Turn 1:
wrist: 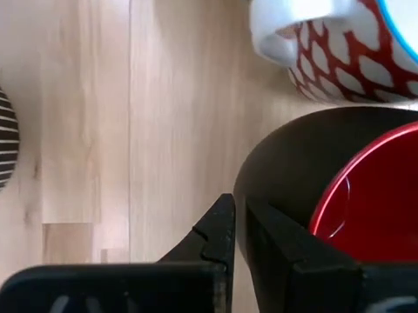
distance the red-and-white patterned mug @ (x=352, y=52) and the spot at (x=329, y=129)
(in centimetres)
3.5 centimetres
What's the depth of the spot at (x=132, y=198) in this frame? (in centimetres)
22.7 centimetres
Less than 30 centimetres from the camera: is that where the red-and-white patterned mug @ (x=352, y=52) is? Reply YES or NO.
YES
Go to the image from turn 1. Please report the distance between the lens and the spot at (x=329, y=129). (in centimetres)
10.1 centimetres
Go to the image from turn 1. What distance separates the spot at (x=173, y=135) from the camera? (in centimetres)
18.7 centimetres
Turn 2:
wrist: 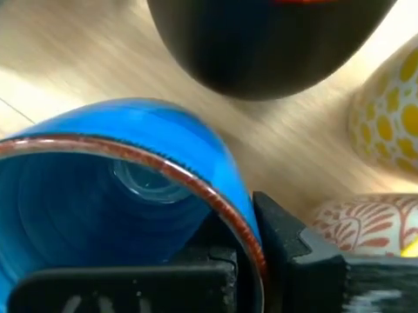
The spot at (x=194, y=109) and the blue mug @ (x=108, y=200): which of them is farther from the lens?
the spot at (x=194, y=109)
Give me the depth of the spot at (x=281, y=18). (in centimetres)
8.0 centimetres
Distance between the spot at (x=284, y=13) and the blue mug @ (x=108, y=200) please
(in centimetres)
11.4 centimetres
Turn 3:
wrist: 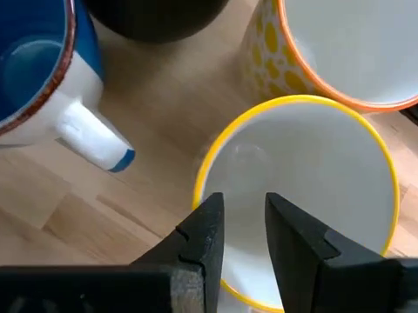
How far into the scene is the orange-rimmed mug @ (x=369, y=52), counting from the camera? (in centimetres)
13.7 centimetres
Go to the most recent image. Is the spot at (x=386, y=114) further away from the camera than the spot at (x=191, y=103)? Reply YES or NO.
YES
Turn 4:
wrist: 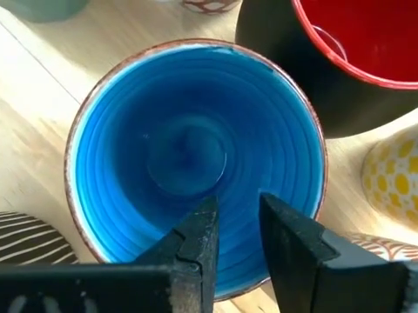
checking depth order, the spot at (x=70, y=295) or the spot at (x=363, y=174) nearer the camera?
the spot at (x=70, y=295)
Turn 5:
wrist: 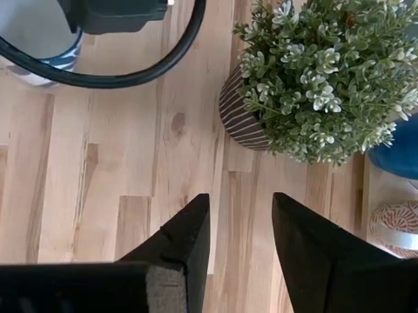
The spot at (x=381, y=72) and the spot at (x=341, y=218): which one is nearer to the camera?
the spot at (x=381, y=72)
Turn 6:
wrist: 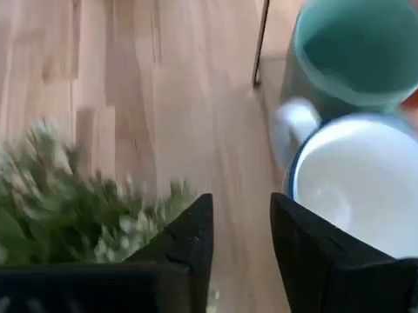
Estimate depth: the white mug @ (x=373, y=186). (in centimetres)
14.0 centimetres
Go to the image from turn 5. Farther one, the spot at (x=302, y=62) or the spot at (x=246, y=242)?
the spot at (x=246, y=242)
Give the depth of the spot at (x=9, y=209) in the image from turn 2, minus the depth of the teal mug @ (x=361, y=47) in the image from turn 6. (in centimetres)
-11.6 centimetres
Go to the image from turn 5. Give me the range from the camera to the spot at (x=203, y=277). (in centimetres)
8.2 centimetres
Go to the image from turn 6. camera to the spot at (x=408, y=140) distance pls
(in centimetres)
14.3 centimetres
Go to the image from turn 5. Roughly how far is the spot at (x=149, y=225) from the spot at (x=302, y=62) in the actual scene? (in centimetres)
27.5 centimetres
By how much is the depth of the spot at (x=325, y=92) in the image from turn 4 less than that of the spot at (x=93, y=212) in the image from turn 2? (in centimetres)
2.3 centimetres
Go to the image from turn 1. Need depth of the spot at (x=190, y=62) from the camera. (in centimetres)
18.6 centimetres
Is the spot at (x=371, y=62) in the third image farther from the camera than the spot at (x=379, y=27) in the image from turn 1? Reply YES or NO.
YES
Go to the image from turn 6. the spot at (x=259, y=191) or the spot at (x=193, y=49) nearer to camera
the spot at (x=259, y=191)
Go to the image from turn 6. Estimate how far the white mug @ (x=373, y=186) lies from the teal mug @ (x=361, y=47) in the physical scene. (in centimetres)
13.6 centimetres
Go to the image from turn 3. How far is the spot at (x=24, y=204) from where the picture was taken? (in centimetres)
23.1 centimetres
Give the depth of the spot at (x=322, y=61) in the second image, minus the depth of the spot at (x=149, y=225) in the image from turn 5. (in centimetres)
-26.6 centimetres
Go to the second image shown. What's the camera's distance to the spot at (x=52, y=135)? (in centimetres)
6.4 centimetres
